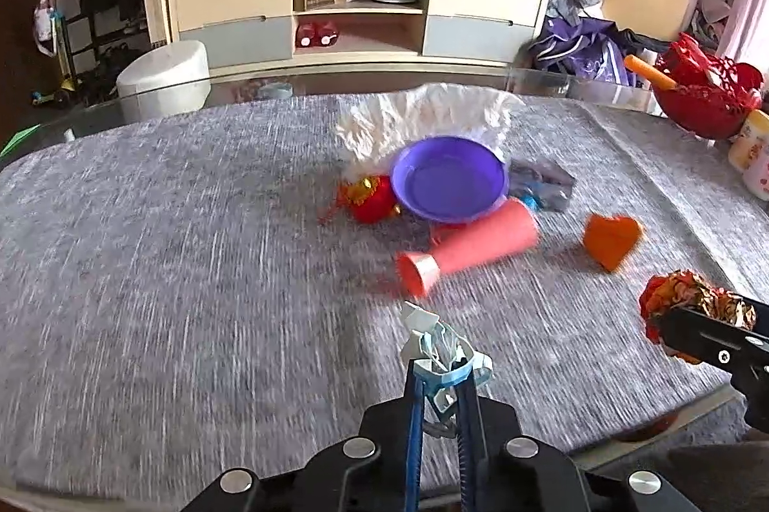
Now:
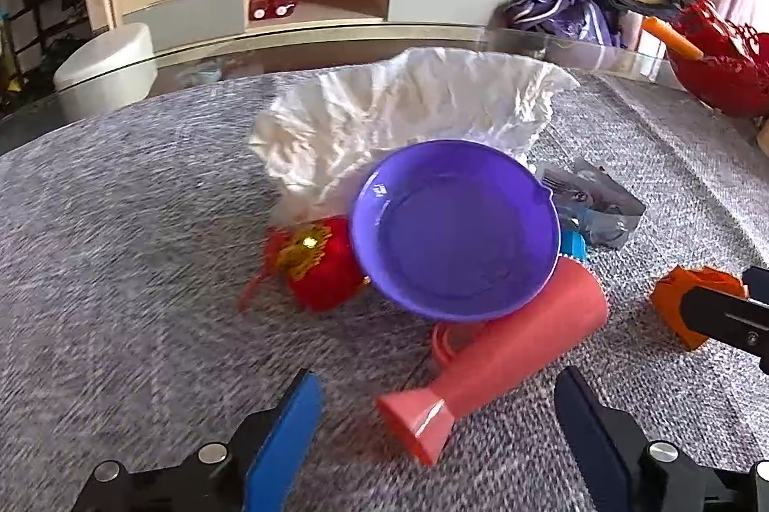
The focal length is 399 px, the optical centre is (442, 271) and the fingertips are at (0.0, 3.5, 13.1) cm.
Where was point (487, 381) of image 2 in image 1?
[459, 256]
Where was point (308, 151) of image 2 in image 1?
[369, 137]
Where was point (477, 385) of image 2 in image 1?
[454, 257]
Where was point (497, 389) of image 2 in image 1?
[465, 263]
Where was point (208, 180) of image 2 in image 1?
[296, 157]
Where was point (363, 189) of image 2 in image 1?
[399, 160]
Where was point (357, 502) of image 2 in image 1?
[379, 315]
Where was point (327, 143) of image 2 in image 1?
[380, 133]
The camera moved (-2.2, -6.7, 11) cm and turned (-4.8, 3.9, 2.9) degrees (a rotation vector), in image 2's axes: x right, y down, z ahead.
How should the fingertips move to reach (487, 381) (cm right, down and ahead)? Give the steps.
In image 1: (459, 256)
Lens distortion: small
Without the rotation = (459, 256) rotated by (4.8, -3.9, -2.9) degrees = (430, 222)
Parallax in y = 222 - 381 = -159 px
Pixels from centre = 222 - 271 = -49 px
Depth = (focal length × move down - pixels from centre × move ahead) / parallax = (399 × (-6.7) - (-49) × 11) / (-159) = (-2673.3 - (-539)) / (-159) = -2134.3 / (-159) = 13.4 cm
Right of the camera = (x - centre x) × depth / focal length = (487 - 442) × 13.4 / 399 = 1.5 cm
Down from the camera = (y - centre y) × depth / focal length = (381 - 271) × 13.4 / 399 = 3.7 cm
From the fingertips = (right, down, depth) - fingertips = (1.5, 3.7, 13.4) - (0.0, 3.5, 13.1) = (1.5, 0.2, 0.3) cm
Between the fingers? yes
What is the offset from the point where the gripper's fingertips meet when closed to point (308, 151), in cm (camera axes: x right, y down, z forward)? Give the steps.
In image 1: (369, 137)
Lens distortion: too large to triangulate
Depth by eye ≈ 14.3 cm
Right of the camera ≈ -5.2 cm
Down from the camera ≈ -4.6 cm
From the fingertips = (right, down, depth) - fingertips = (-5.2, -4.6, 14.3) - (0.0, 3.5, 13.1) = (-5.2, -8.1, 1.2) cm
Between the fingers? no
